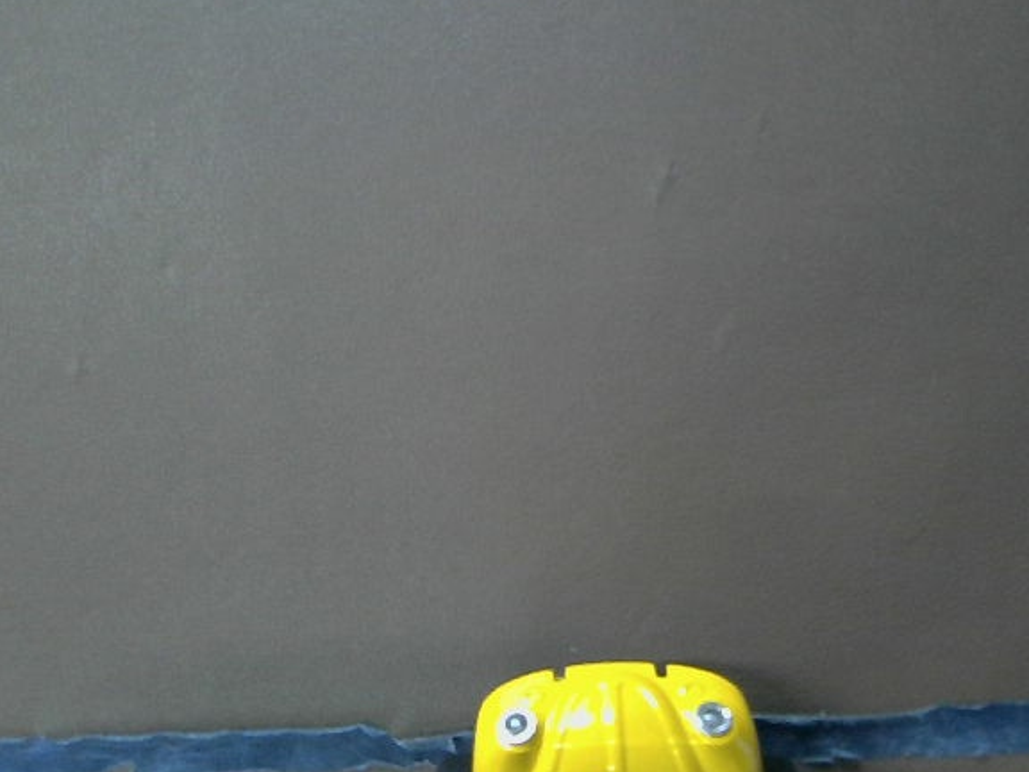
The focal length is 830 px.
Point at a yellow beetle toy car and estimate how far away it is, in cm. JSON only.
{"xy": [590, 721], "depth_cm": 13.1}
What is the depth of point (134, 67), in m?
0.173
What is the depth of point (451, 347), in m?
0.164
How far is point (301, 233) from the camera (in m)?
0.168
